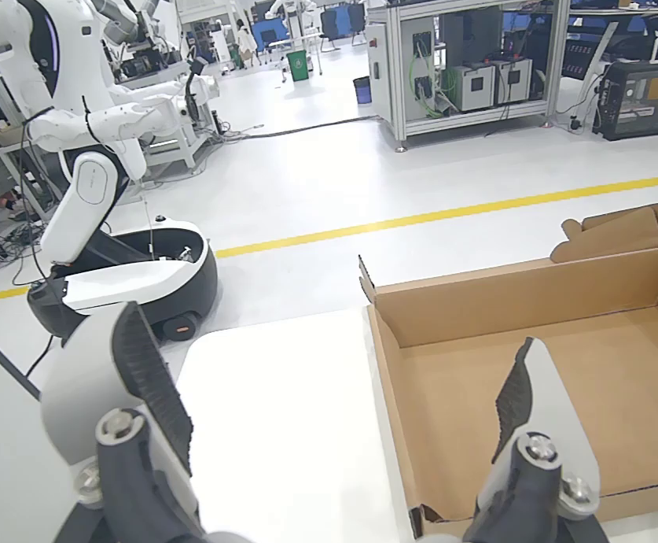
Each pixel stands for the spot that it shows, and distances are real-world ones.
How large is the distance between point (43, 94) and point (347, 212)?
157.5cm

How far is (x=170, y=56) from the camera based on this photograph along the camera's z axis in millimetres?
3858

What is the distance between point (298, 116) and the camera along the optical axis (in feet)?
14.357

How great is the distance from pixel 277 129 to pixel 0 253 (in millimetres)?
2792

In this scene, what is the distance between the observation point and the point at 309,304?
1.686 metres

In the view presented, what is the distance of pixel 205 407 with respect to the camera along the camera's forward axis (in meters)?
0.392

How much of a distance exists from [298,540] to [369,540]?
5.6cm

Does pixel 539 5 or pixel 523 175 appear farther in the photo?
pixel 539 5

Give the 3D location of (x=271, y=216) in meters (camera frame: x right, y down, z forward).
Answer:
(-0.372, -0.355, 2.501)

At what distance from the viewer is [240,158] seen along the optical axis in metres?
3.610

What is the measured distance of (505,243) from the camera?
5.909 feet

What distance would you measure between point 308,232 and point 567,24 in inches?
93.93

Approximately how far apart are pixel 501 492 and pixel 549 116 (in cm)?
366.2

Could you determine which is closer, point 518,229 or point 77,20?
point 77,20

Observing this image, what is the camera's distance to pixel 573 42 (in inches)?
116.11

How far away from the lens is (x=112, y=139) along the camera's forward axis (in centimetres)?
115.2

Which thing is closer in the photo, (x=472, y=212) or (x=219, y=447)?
(x=219, y=447)

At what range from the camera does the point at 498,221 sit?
197.0 centimetres

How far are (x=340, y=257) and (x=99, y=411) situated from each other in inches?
73.87

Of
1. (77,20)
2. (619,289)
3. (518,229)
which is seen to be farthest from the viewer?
(518,229)

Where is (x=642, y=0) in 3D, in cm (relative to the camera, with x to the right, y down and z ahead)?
(328.9, -286.4, 397.7)

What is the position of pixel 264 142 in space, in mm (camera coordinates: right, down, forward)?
(-640, -1274, 3896)

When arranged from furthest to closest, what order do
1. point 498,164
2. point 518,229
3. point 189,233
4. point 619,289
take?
point 498,164
point 518,229
point 189,233
point 619,289
